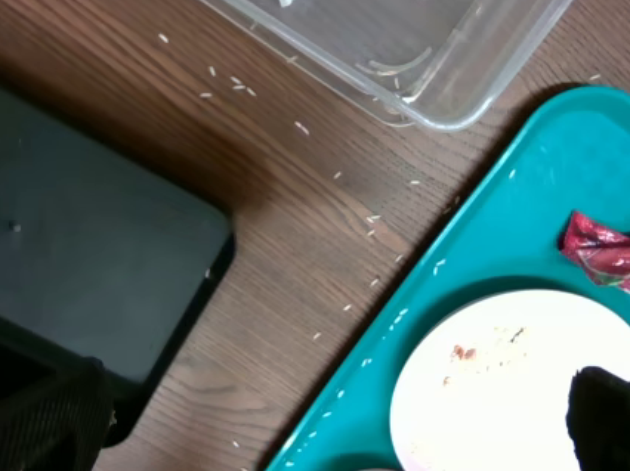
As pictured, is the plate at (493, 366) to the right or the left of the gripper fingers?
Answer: right
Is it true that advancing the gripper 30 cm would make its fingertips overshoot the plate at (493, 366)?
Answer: yes
